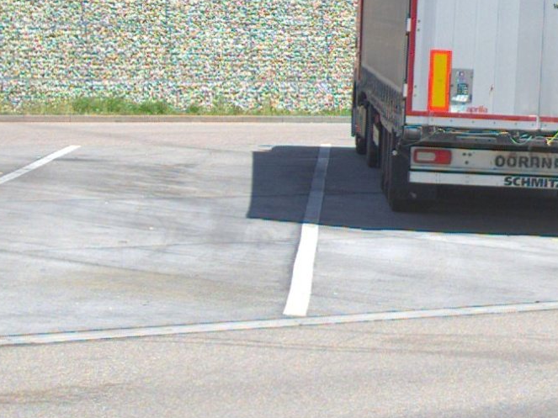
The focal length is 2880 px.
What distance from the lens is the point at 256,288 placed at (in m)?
20.7

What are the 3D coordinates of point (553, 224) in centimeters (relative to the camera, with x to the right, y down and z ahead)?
(268, 16, 2804)

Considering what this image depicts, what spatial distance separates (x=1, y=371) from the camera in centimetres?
1524

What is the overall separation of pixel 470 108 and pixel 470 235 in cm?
125

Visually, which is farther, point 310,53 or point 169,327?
point 310,53

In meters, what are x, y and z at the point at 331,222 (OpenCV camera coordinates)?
(0.49, 0.13, 27.20)

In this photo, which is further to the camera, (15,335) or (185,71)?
(185,71)

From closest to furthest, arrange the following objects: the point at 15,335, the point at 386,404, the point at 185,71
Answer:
the point at 386,404 → the point at 15,335 → the point at 185,71

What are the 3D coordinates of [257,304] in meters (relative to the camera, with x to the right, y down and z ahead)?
(-0.15, 0.64, 19.57)

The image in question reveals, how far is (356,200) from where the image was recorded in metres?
30.3

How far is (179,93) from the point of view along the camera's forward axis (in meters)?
52.6

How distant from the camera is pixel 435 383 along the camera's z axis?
48.2 ft

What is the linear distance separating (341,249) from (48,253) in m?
2.83

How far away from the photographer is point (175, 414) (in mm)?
13106

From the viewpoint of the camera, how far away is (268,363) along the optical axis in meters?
15.8

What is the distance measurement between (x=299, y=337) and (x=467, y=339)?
1030 mm

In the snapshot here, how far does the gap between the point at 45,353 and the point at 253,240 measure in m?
8.75

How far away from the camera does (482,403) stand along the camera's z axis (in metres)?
13.7

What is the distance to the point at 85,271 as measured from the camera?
848 inches

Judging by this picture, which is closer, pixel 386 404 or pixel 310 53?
pixel 386 404

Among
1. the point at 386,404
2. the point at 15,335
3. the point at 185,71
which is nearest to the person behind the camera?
the point at 386,404

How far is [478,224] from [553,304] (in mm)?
7035

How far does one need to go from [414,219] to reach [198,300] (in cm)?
847
